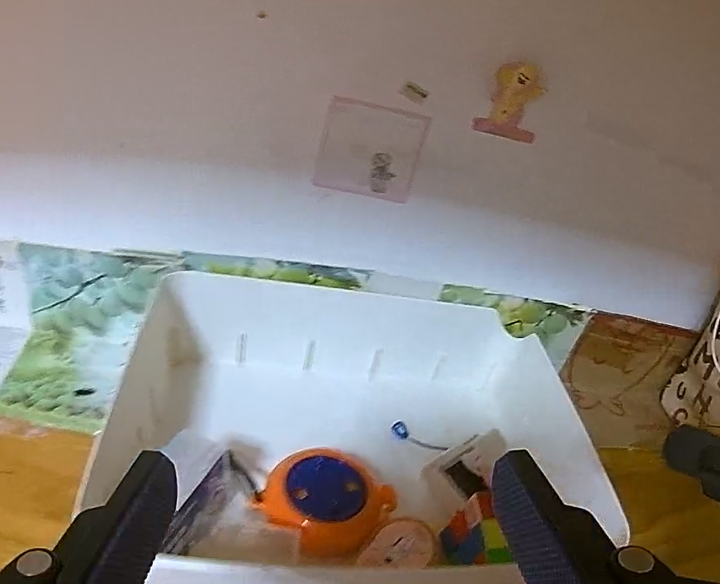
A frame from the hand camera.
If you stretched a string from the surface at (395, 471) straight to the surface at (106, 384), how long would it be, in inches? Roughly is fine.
My estimate is 10 in.
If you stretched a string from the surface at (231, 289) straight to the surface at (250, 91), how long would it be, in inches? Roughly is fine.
My estimate is 6 in.
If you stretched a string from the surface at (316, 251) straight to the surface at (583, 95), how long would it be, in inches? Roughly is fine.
My estimate is 10 in.
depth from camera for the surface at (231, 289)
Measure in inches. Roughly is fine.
I'd say 16 in.
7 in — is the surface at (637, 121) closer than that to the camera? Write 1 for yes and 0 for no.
0
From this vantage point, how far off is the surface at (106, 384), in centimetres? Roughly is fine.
Maybe 38 cm.
